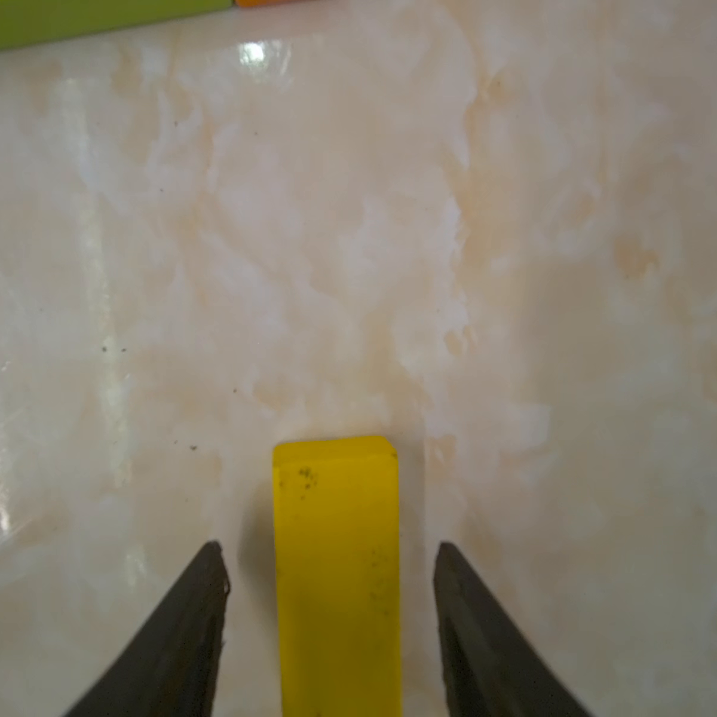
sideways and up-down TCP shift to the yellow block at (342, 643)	Right 0.001 meters, then down 0.006 meters
